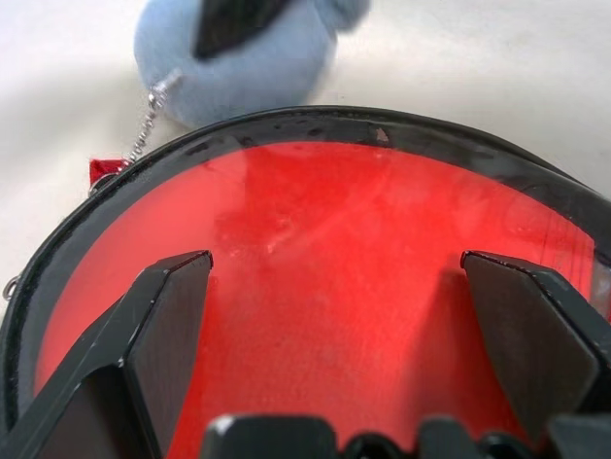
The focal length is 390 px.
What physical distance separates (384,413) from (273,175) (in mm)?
81

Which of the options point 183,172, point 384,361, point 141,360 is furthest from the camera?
point 183,172

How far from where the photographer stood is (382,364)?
0.10 m

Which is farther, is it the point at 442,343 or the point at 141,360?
the point at 442,343

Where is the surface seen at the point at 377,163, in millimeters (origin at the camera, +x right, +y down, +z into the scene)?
(25, -23, 134)

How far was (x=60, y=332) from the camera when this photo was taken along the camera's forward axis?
0.10m

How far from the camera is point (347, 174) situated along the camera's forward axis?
132 mm

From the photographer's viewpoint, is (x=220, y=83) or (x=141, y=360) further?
(x=220, y=83)

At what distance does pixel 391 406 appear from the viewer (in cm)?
9.1

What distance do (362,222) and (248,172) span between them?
0.04m

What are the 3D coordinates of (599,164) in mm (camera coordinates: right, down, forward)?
(121, -27, 155)

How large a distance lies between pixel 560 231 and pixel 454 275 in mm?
37

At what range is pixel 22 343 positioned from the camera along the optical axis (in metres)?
0.10

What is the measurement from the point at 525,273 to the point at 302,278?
5.7cm

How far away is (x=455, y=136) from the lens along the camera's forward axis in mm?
135

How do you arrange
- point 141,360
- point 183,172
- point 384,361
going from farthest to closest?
point 183,172 > point 384,361 > point 141,360

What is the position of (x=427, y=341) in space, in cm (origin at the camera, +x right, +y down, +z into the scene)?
(3.2, 2.9, 9.9)

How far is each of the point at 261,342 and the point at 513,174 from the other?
0.10 metres

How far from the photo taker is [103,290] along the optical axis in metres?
0.11

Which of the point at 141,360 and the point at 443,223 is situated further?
the point at 443,223

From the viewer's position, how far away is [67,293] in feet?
0.36

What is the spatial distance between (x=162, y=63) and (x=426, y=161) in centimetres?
10.6

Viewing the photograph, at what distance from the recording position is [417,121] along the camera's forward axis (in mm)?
139
